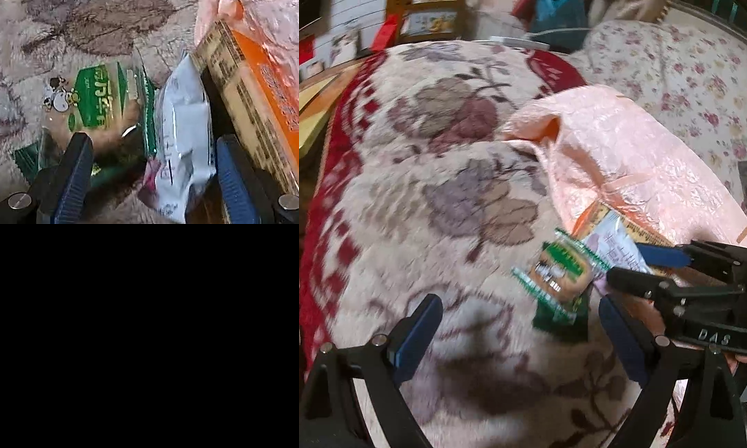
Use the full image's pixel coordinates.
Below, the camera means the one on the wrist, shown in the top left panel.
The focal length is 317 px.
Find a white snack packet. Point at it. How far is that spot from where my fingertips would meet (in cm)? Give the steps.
Where the fingertips would meet: pixel (154, 156), depth: about 12.9 cm
White snack packet: pixel (182, 137), depth: about 11.6 cm
Forward = object depth - fingertip depth = 11.6 - 12.9 = -1.3 cm
Right of the fingertips: about 1.0 cm
Down from the fingertips: about -1.1 cm
Straight-line distance = sqrt(forward^2 + right^2 + down^2) = sqrt((-1.3)^2 + 1.0^2 + (-1.1)^2) = 2.0 cm
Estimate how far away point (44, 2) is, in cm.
23.8
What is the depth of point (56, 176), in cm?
9.1
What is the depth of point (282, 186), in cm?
9.9
